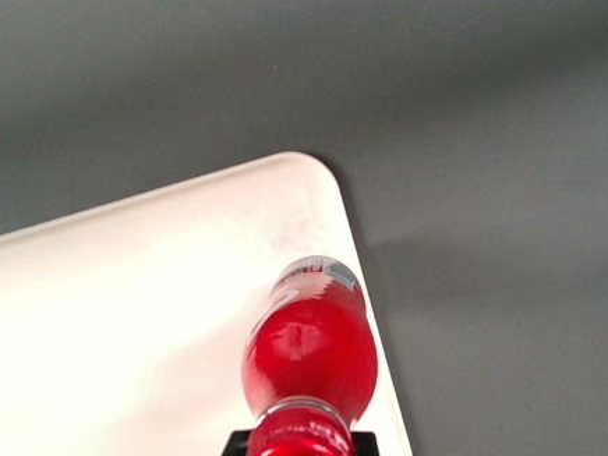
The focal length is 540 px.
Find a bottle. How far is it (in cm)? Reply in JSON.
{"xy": [310, 357], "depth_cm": 18.1}
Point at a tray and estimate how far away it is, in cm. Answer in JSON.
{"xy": [59, 357], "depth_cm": 39.9}
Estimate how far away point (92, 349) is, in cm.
39.7
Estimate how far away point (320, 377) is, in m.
0.18
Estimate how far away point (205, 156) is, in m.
0.37
